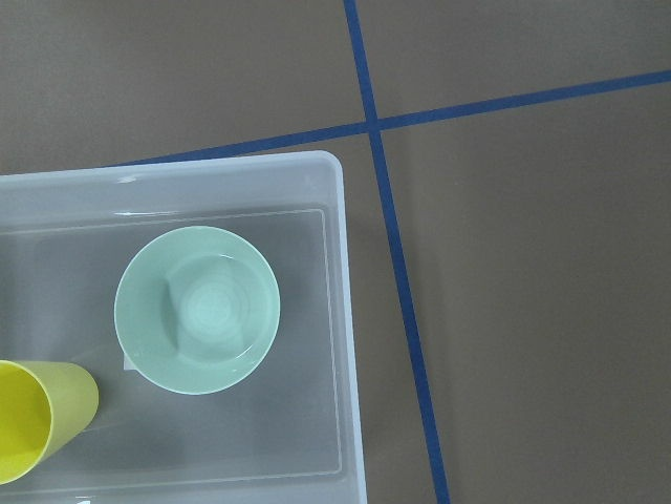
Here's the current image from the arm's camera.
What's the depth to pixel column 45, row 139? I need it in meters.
The estimated depth of pixel column 45, row 139 from the camera is 0.411 meters.
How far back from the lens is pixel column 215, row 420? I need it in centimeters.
The camera is separated from pixel column 215, row 420 by 38.3 centimeters.
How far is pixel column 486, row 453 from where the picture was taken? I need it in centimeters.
From the lens, pixel column 486, row 453 is about 37.7 centimeters away.
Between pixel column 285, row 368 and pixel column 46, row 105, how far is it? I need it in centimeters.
distance from pixel column 46, row 105 to pixel column 285, row 368 is roughly 30.1 centimeters
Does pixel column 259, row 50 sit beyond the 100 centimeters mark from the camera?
no
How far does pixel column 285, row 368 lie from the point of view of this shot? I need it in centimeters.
Relative to the camera, pixel column 285, row 368 sits at a depth of 38.6 centimeters.
